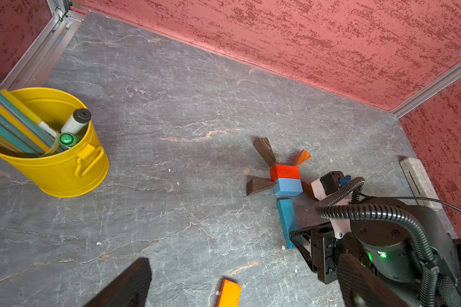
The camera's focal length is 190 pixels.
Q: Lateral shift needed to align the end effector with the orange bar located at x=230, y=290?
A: 22mm to the left
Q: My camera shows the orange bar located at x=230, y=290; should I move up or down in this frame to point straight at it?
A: Down
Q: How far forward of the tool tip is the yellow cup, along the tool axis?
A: Roughly 140mm
